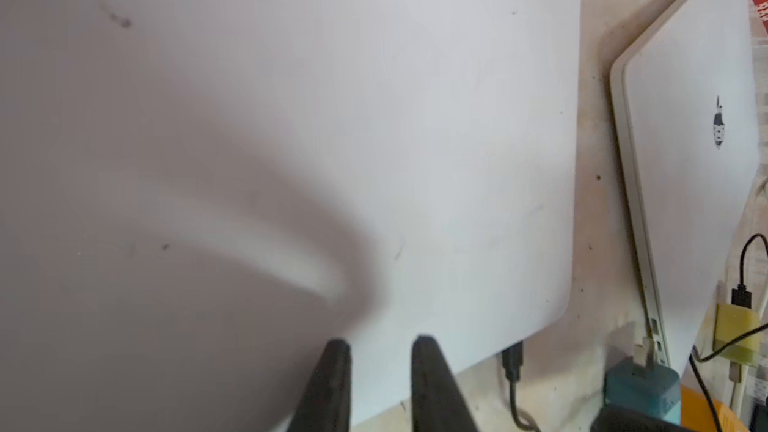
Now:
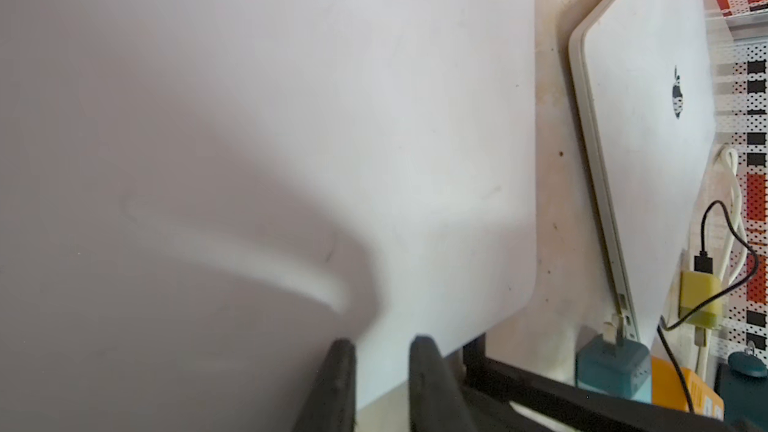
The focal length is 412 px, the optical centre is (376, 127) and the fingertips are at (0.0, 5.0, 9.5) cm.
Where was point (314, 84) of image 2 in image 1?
[390, 110]
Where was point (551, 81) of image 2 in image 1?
[592, 108]
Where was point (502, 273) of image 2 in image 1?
[538, 287]
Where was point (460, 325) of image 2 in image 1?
[496, 336]
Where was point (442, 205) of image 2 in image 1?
[486, 221]
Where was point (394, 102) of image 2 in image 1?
[453, 127]
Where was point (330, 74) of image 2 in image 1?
[403, 102]
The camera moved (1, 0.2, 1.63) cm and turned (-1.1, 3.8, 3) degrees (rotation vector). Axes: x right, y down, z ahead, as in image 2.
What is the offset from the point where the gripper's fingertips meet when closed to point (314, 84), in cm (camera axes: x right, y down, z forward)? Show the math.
In image 1: (390, 110)
Lens distortion: small
Without the rotation = (390, 110) rotated by (1.1, -3.8, -3) degrees = (362, 102)
Disparity in x = 362 − 314 = 48 px
Pixels from centre = 362 − 376 = -14 px
Depth = (focal length × move right − pixels from centre × move ahead) ÷ disparity = (412 × 1 − (-14) × 1.63) ÷ 48 = (412 − (-22.82)) ÷ 48 = 434.82 ÷ 48 = 9.1 cm
Right of the camera = (x − centre x) × depth ÷ focal length = (314 − 376) × 9.1 ÷ 412 = -1.4 cm
Down from the camera = (y − centre y) × depth ÷ focal length = (84 − 127) × 9.1 ÷ 412 = -0.9 cm
From the fingertips = (right, down, depth) − fingertips = (-1.4, -0.9, 9.1) − (0.0, 5.0, 9.5) = (-1.4, -5.9, -0.4) cm
Between the fingers? no
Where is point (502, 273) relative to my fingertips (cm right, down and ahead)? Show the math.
In image 1: (538, 287)
Lens distortion: small, but non-square pixels can throw off triangulation
Depth ≈ 14.4 cm
Right of the camera ≈ 4.4 cm
Down from the camera ≈ 4.8 cm
From the fingertips = (right, down, depth) − fingertips = (4.4, 4.8, 14.4) − (0.0, 5.0, 9.5) = (4.4, -0.2, 4.9) cm
Between the fingers? no
